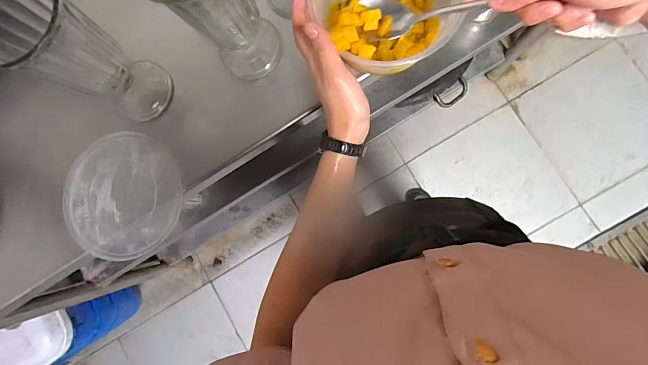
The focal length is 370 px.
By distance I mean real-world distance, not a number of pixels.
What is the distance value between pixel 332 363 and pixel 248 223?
1153 millimetres

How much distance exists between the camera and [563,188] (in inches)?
48.56

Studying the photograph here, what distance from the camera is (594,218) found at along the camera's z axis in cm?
125.5

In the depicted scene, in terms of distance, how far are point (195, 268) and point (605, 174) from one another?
1409 millimetres

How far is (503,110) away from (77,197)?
1.26 m

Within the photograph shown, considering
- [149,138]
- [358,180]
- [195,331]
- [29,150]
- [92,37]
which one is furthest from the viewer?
[195,331]

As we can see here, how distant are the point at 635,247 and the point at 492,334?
1.38 metres

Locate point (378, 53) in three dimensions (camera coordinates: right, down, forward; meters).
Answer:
(0.057, -0.137, 0.389)

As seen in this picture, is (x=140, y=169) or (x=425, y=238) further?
(x=140, y=169)

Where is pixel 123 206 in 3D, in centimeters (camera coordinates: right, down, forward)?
(-23.9, 2.8, 44.1)

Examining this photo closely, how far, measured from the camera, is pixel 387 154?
4.213 feet

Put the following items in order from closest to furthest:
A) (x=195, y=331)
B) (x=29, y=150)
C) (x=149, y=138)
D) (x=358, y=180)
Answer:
(x=149, y=138) → (x=29, y=150) → (x=358, y=180) → (x=195, y=331)

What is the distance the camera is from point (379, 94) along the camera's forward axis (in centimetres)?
81.3

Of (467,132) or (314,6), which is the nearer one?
(314,6)

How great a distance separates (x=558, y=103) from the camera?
1.25 meters

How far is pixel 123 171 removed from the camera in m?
0.44

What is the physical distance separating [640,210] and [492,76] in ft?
2.02

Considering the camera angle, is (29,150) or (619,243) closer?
(29,150)

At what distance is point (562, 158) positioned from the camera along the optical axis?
49.46 inches

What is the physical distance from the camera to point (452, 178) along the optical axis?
1298mm

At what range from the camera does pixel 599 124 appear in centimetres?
121.8

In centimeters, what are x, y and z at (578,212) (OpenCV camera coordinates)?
(81.7, 9.2, 124.6)

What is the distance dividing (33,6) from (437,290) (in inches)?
15.72
